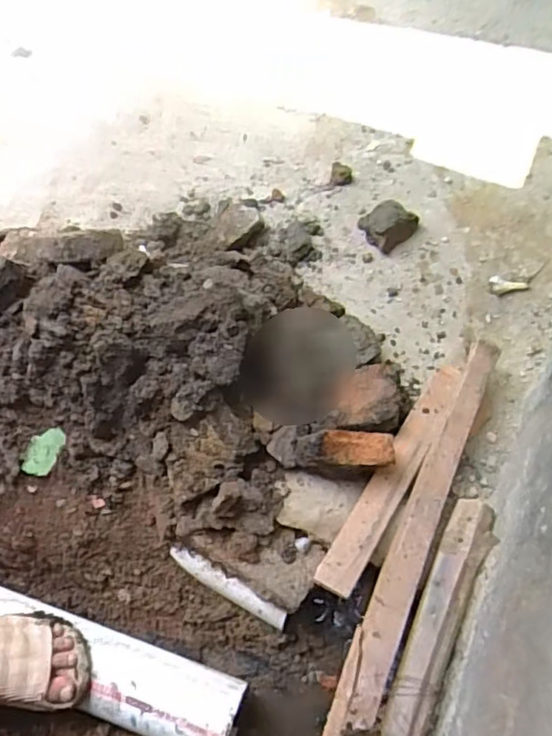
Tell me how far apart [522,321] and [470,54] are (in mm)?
879

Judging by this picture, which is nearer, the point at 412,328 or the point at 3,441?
the point at 3,441

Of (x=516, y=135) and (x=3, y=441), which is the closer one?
(x=3, y=441)

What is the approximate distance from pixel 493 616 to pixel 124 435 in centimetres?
59.7

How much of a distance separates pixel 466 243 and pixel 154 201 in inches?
26.02

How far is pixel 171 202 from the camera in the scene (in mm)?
1278

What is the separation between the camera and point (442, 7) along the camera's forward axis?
1.605 metres

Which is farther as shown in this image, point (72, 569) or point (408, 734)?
point (72, 569)

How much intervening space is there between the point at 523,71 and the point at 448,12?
0.279m

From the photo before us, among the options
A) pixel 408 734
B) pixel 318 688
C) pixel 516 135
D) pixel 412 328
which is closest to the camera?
pixel 408 734

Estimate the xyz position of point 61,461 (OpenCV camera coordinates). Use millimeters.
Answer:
(-354, 154, 978)

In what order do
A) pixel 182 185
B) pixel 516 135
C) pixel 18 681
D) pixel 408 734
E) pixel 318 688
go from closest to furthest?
pixel 408 734, pixel 18 681, pixel 318 688, pixel 182 185, pixel 516 135

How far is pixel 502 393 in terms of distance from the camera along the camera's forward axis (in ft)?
3.326

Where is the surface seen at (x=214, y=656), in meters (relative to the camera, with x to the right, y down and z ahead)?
(-0.102, 0.484, 0.995)

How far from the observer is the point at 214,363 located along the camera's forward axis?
0.890m

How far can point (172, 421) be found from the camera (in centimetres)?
91.7

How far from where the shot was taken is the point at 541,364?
3.376 feet

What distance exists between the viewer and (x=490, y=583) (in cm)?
77.6

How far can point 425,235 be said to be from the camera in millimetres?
1190

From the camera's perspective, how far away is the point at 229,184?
1.313 metres

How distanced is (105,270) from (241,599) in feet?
1.938

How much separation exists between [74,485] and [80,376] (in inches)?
7.80

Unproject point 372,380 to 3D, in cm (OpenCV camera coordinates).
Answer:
(16.5, 2.2, 101.4)
